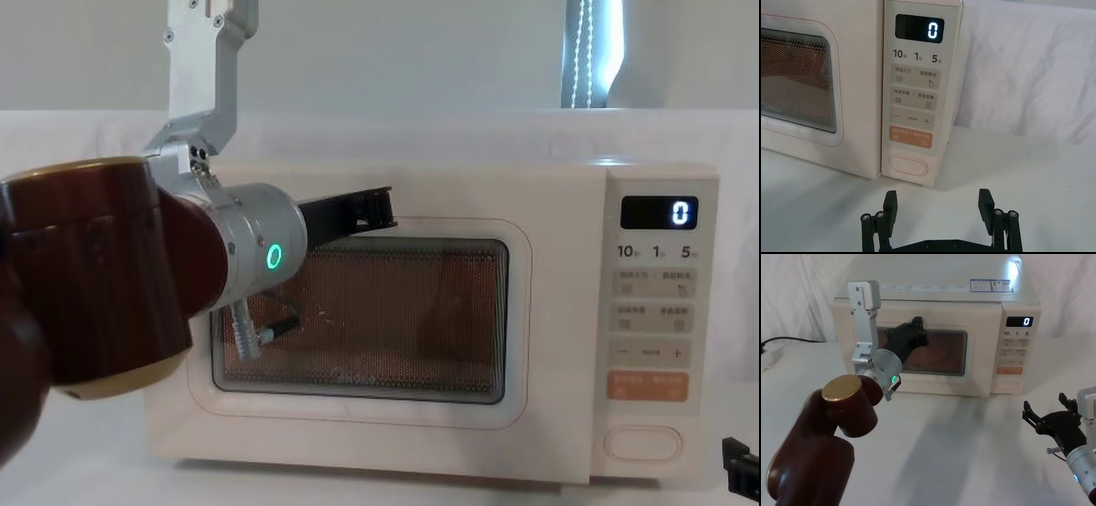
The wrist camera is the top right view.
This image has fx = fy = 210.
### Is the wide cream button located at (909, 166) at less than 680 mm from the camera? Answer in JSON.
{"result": true}

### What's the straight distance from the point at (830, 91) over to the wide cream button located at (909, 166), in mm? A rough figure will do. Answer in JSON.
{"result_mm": 148}

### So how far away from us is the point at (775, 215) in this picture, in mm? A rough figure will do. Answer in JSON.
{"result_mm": 242}

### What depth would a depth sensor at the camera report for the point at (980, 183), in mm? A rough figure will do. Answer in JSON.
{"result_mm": 341}

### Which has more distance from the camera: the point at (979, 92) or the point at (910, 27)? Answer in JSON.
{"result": "point at (979, 92)"}

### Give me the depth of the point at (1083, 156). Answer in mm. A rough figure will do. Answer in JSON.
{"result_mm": 470}

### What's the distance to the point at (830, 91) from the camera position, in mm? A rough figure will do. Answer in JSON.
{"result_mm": 276}

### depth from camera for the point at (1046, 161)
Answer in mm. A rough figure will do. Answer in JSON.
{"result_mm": 432}

